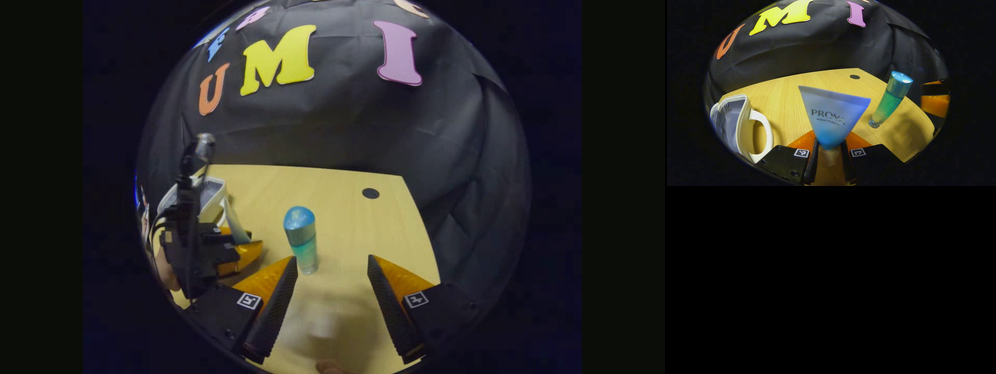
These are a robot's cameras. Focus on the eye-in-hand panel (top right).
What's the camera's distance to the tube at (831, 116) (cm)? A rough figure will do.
7 cm.

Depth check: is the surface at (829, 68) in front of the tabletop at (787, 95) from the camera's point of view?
No.

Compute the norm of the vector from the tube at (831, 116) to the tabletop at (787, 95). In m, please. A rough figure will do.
0.22 m.

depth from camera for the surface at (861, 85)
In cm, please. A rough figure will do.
32 cm.

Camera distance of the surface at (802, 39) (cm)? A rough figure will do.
29 cm.

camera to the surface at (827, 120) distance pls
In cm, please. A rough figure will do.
7 cm.

